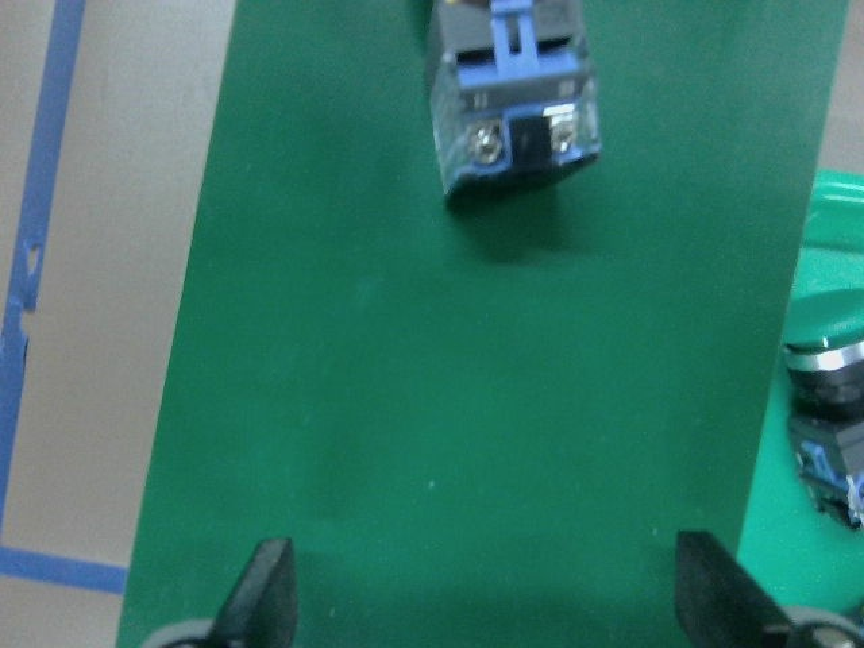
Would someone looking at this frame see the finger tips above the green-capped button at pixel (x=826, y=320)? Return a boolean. False
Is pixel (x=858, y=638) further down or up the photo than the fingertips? Down
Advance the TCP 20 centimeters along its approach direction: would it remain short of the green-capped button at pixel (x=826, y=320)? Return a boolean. False
